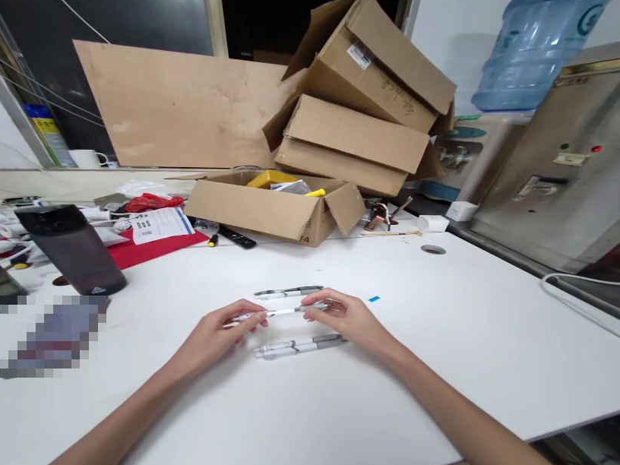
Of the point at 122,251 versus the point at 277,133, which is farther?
the point at 277,133

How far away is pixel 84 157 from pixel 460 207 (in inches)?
58.37

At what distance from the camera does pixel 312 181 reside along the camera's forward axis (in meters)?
0.847

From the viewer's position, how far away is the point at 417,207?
1.078 metres

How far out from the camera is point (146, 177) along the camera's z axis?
103.2 centimetres

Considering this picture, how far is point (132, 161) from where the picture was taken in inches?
40.61

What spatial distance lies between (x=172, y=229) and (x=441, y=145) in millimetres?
1087

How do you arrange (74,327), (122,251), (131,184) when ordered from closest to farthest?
1. (74,327)
2. (122,251)
3. (131,184)

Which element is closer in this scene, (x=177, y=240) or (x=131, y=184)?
(x=177, y=240)

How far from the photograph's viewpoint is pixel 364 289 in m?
0.505

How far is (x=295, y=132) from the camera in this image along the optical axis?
756mm

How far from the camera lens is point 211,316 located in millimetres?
321

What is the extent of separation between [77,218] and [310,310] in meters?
0.427

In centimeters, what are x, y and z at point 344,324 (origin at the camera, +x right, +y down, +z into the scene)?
(4.7, 16.5, 31.4)

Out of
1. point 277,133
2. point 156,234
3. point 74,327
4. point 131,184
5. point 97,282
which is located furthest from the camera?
point 131,184

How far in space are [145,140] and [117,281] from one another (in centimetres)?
84.7

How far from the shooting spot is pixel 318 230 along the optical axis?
0.655m

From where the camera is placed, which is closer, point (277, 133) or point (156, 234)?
point (156, 234)

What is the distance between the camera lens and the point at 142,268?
0.554 m

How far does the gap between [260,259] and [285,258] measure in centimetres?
6.4

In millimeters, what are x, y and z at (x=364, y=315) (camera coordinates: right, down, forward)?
(77, 154, 325)

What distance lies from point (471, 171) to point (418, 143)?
30.8 centimetres

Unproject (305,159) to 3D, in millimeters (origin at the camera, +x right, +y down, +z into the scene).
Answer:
(-14, -316, 810)
